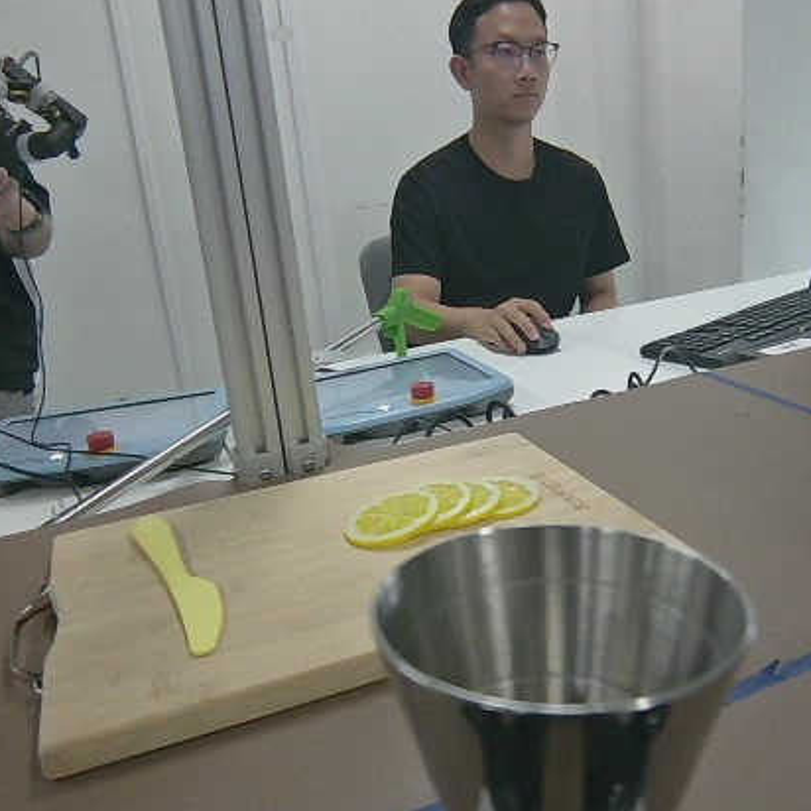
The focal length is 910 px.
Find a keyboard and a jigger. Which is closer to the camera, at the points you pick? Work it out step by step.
Keyboard: at (804, 310), depth ≈ 140.1 cm
Jigger: at (603, 729), depth ≈ 18.0 cm
Compare the depths: 18.0 < 140.1
Closer to the camera: jigger
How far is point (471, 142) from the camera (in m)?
1.814
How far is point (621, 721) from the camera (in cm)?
18.0
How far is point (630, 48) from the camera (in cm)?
257.3
